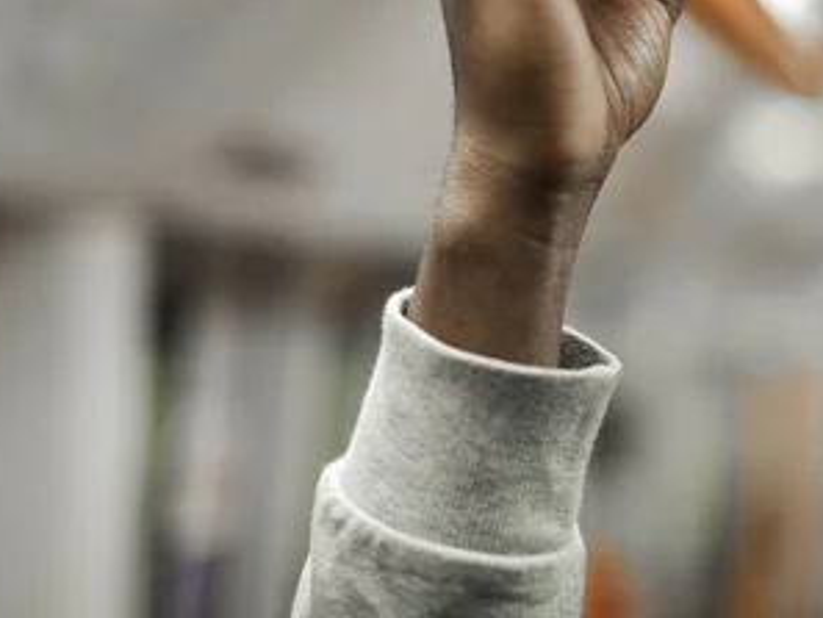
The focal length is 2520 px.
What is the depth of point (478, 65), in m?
0.952
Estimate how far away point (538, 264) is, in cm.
96.8
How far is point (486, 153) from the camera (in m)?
0.963
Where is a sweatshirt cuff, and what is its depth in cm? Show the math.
Location: (478, 442)
Endpoints: (353, 439), (591, 444)
Apparent size = sqrt((591 - 353)^2 + (444 - 439)^2) = 238 px
Physical size ≈ 9.0 cm
Distance = focal length * physical size / apparent size = 2520 * 9.0 / 238 = 95.3 cm
